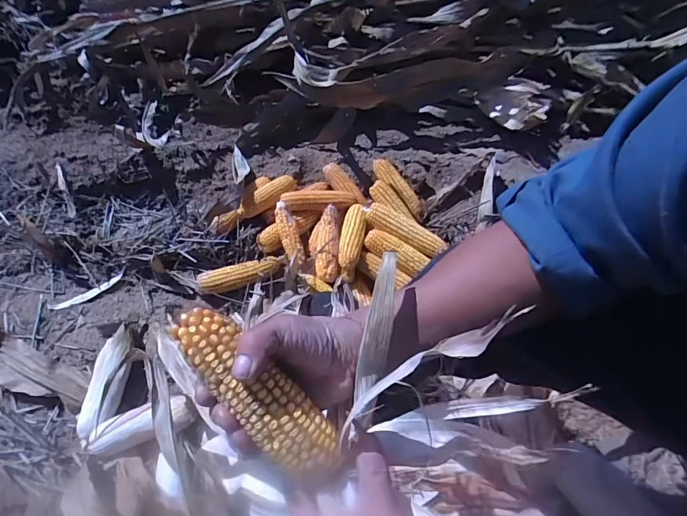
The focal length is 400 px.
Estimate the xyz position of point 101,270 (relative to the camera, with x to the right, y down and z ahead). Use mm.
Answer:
(-578, 29, 884)

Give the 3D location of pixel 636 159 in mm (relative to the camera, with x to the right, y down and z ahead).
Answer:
(174, -59, 260)

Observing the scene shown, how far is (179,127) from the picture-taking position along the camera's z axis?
0.97m

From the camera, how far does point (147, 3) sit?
3.734 ft

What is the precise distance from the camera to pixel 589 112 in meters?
1.14

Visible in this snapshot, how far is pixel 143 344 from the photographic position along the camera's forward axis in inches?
31.00

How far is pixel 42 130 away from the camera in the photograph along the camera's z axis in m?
1.10

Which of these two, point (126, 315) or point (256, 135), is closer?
point (126, 315)

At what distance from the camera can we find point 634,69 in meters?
1.07

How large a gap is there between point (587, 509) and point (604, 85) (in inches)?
41.18

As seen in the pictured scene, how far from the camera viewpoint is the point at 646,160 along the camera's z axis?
0.25 metres

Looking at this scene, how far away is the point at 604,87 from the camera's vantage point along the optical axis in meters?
1.18

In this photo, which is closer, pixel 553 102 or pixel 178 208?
pixel 178 208

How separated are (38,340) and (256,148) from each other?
28.03 inches

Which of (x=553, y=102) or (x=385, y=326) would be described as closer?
(x=385, y=326)

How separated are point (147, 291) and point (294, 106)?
0.62 m

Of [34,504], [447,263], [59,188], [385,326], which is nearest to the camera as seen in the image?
[385,326]

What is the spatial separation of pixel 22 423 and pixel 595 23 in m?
1.70

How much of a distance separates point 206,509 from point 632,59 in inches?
53.32

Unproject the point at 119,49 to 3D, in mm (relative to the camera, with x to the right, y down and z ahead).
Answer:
(-641, -595, 1065)

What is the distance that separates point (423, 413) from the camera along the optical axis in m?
0.34

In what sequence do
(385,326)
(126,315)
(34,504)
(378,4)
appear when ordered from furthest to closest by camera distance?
(378,4)
(126,315)
(34,504)
(385,326)

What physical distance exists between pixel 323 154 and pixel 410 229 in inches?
12.44
